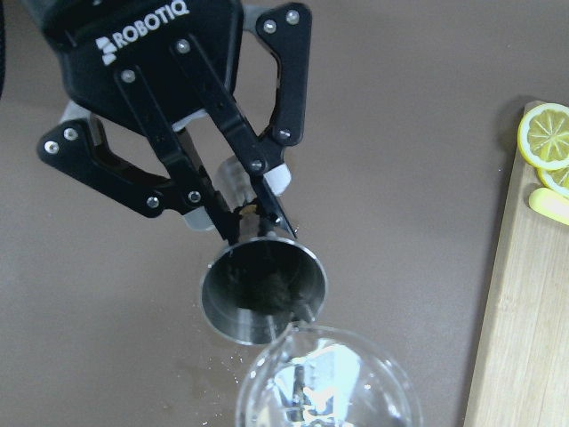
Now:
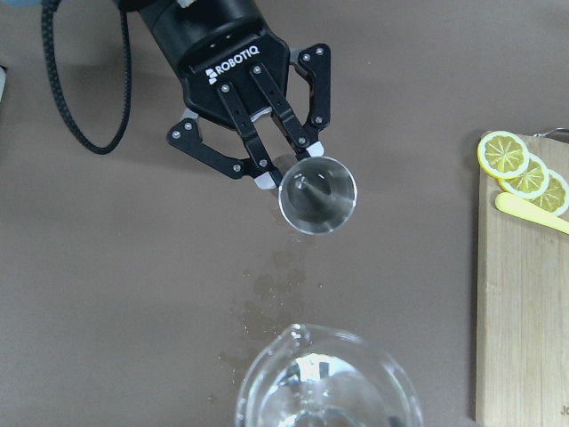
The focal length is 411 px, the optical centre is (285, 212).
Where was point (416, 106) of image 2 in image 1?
[447, 57]
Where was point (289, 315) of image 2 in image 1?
hidden
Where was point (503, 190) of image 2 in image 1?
[542, 185]
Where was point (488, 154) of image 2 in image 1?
[531, 135]
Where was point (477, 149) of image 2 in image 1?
[518, 127]
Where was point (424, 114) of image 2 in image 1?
[456, 70]
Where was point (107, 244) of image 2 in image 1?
[35, 227]
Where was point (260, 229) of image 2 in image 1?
hidden
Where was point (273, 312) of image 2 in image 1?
hidden
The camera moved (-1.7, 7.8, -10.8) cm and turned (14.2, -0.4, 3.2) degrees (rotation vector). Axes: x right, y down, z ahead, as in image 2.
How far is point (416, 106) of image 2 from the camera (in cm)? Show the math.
Same point in image 1: (447, 57)
Lens distortion: small
Without the rotation = (447, 57) rotated by (-14.2, 0.4, -3.2) degrees = (435, 157)
Shift in y = 157 - 106 = 51 px
Pixels from centre = 157 - 212 = -55 px
Depth = (focal length * move down - pixels from centre * move ahead) / shift = (411 * 7.8 - (-55) * (-10.8)) / 51 = (3205.8 - 594) / 51 = 2611.8 / 51 = 51.2 cm
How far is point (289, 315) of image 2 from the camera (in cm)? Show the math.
Same point in image 1: hidden, so can't triangulate
Depth by eye ≈ 45.2 cm
